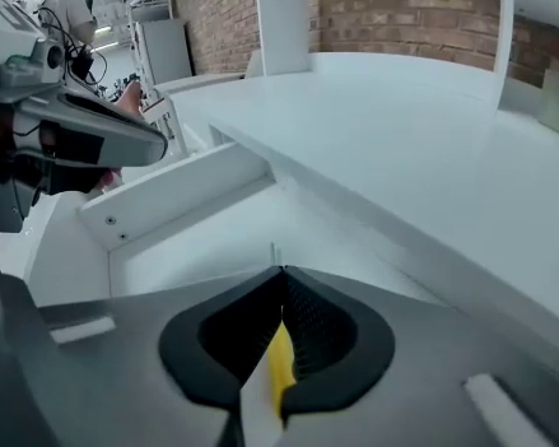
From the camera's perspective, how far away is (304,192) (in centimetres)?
25.8

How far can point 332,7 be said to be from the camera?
17.70 inches

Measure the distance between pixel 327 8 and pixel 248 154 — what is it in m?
0.826

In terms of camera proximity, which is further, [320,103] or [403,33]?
[403,33]

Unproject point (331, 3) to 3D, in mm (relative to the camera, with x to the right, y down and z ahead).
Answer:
(215, -874, 439)

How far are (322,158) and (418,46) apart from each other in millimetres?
698

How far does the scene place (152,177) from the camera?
218 millimetres

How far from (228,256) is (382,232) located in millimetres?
178

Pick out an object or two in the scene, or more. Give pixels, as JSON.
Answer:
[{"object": "yellow-handled screwdriver", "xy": [282, 366]}]

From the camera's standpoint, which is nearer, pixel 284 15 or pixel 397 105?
pixel 397 105

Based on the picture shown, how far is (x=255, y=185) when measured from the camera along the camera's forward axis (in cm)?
31.7

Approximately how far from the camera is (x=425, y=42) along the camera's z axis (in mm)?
335

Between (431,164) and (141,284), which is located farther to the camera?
(141,284)

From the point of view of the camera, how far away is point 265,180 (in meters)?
0.324

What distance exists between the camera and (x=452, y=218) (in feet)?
0.254

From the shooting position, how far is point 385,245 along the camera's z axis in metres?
0.185

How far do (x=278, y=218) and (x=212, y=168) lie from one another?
0.120 meters

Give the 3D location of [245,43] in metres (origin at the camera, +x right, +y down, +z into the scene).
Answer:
(-0.264, -1.254, 0.978)
